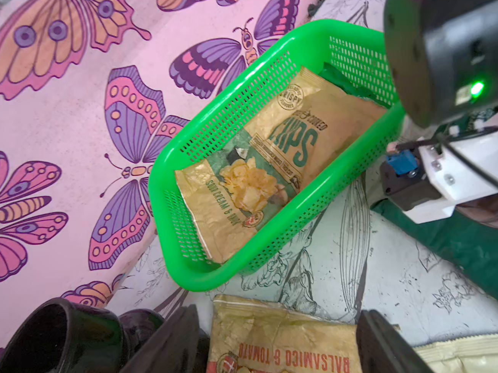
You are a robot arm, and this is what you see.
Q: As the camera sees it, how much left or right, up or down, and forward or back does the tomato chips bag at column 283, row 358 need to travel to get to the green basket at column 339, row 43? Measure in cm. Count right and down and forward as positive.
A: (8.4, -35.8, 10.7)
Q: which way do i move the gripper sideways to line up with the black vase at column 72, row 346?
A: left
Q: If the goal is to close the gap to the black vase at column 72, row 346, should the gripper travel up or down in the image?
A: down
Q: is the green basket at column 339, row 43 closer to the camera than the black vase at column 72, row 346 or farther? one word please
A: farther
